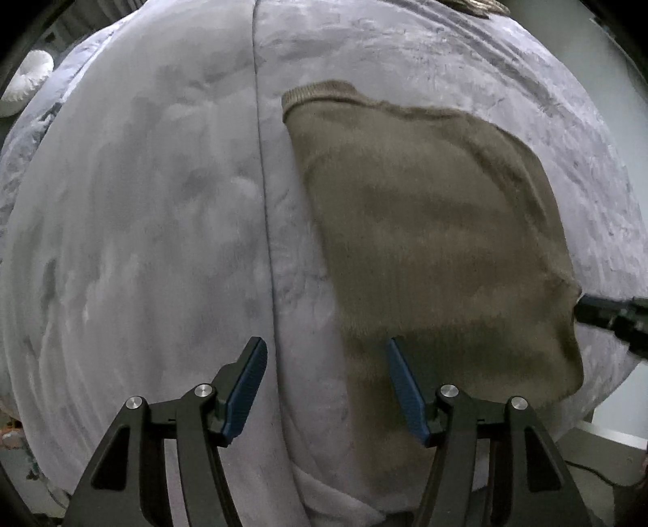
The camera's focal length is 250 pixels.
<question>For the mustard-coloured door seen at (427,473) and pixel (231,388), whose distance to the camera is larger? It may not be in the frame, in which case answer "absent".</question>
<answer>absent</answer>
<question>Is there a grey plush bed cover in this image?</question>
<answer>Yes.</answer>
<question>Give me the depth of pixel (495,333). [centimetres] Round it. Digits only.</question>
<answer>13</answer>
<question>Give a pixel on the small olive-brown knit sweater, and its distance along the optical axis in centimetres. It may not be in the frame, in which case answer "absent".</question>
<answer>(438,243), 14 cm</answer>
